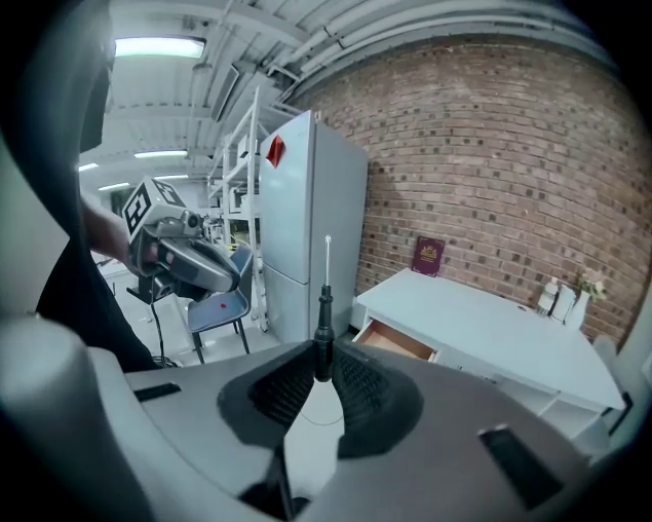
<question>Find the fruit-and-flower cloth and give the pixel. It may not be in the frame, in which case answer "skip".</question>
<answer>skip</answer>
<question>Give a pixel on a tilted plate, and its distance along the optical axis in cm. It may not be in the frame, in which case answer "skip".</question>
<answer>skip</answer>
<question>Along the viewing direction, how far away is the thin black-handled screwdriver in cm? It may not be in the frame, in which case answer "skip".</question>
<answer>11.1 centimeters</answer>
